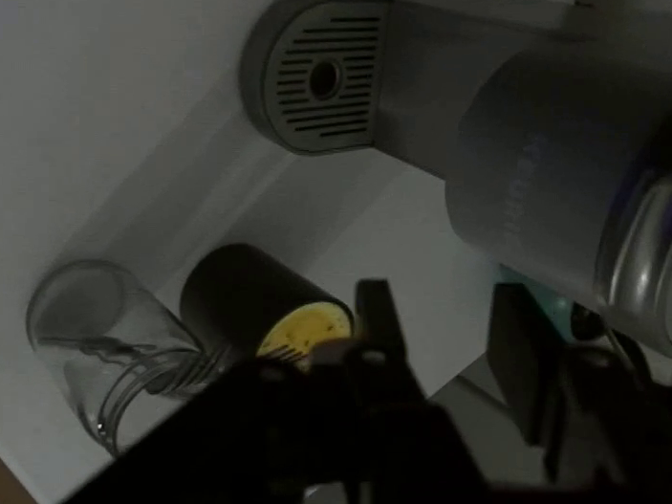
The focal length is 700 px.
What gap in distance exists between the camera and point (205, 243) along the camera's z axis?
0.493 meters

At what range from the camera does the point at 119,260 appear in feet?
1.504

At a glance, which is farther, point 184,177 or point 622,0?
point 622,0

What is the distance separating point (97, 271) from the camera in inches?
17.38

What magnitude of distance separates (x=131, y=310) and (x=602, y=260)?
26.7cm

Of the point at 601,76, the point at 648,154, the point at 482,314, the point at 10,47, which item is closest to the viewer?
the point at 648,154

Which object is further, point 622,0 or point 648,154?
point 622,0

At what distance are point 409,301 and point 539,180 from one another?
35.5 cm

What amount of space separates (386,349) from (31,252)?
35.1 cm

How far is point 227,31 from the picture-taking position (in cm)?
44.2

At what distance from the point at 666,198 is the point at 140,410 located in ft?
0.845

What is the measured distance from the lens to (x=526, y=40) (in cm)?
39.0

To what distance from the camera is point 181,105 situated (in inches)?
17.43

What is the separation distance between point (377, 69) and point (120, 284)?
22.4 cm

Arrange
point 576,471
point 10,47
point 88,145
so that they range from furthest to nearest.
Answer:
point 88,145 > point 10,47 > point 576,471

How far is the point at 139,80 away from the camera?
42.1 cm

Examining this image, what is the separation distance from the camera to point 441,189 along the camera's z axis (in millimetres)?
616

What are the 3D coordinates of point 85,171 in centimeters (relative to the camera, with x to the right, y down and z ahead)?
(-15.2, -4.9, 42.3)

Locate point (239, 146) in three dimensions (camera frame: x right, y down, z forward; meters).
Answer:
(-0.066, -0.072, 0.478)

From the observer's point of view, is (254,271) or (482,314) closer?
(254,271)

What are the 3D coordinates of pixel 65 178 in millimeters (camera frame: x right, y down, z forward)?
(-162, -44, 417)

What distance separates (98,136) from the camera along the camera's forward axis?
0.419m

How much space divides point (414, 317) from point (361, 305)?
0.514 metres
